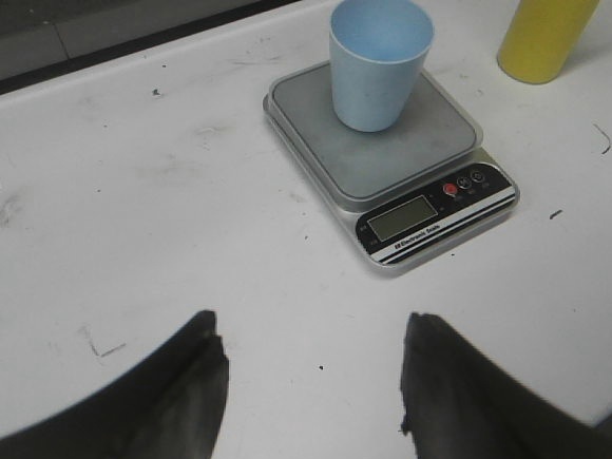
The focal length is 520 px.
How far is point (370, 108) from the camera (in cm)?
39.5
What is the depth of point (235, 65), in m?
0.51
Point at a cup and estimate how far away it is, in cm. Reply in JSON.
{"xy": [380, 37], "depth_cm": 41.0}
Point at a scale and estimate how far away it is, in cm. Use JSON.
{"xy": [413, 189], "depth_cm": 41.7}
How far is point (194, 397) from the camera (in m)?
0.10
